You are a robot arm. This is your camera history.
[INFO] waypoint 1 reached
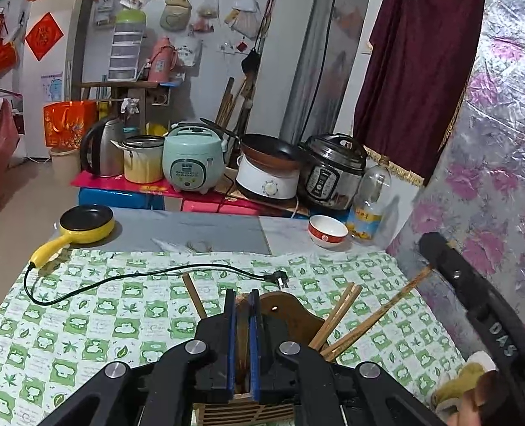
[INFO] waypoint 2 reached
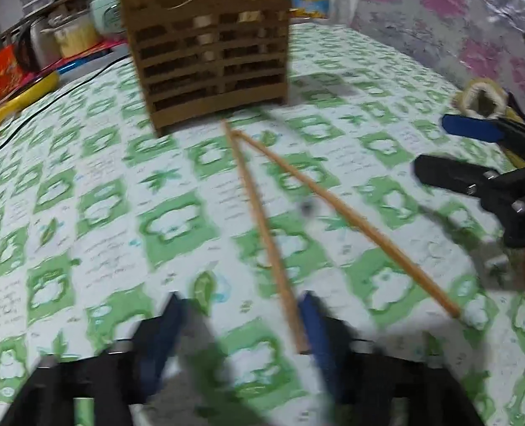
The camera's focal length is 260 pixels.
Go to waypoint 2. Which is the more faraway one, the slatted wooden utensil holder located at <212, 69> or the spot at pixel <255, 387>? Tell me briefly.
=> the slatted wooden utensil holder located at <212, 69>
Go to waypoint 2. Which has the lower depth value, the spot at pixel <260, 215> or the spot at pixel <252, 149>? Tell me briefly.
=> The spot at pixel <260, 215>, it seems.
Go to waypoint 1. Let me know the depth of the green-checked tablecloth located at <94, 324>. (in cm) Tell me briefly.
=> Somewhere near 32.7 centimeters.
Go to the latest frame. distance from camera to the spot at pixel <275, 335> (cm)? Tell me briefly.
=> I'd estimate 11.1 centimeters.
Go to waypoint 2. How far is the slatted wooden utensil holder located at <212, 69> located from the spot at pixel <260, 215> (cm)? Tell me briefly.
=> Around 13.8 centimeters.
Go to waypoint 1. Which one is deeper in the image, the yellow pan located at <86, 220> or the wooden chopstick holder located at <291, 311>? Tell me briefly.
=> The yellow pan, it's more distant.
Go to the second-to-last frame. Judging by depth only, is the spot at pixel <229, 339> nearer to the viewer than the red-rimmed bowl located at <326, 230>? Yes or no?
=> Yes.
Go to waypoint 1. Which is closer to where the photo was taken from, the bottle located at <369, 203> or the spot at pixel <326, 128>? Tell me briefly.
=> It's the bottle located at <369, 203>.
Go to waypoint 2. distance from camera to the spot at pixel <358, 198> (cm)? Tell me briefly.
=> 16.9 centimeters, roughly.
